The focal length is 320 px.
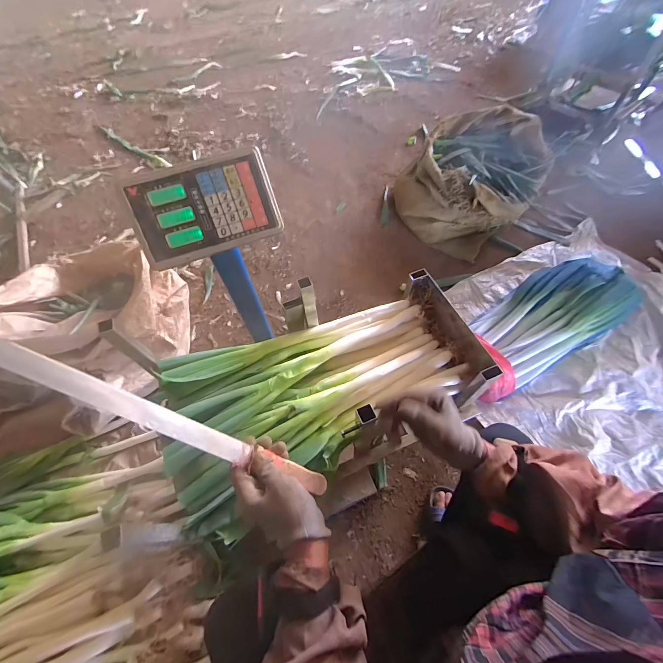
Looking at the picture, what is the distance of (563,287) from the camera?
1.063m

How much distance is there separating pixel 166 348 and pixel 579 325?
1.283m

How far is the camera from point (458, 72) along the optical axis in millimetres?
2085

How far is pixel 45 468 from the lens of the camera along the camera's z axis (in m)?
0.936

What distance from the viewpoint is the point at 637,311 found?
1.101 meters

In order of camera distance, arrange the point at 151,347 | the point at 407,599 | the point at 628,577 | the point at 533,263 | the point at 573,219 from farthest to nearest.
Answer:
the point at 573,219, the point at 533,263, the point at 151,347, the point at 407,599, the point at 628,577

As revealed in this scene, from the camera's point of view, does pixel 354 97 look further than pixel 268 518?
Yes

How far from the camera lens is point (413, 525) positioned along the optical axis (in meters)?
0.832

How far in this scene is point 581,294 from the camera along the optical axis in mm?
1003

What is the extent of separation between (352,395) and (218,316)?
0.748 metres

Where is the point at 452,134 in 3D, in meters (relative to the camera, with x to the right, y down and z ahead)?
(0.521, -0.850, 1.383)

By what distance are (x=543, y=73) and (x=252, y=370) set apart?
241.6cm

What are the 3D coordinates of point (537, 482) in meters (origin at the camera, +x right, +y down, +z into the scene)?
(0.258, 0.189, 0.401)

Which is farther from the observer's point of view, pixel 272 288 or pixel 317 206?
pixel 317 206

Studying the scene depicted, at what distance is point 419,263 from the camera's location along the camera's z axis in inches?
52.35

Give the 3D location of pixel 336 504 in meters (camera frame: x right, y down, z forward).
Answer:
(0.013, 0.438, 0.811)

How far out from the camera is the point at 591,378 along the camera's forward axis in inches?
39.11

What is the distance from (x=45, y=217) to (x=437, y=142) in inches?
70.12

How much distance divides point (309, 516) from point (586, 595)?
0.253 meters

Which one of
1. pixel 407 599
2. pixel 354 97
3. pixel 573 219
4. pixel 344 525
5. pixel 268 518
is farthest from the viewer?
pixel 354 97

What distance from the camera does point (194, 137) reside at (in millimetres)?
1804

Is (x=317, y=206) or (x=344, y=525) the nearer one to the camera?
(x=344, y=525)

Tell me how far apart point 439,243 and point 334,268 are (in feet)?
1.409
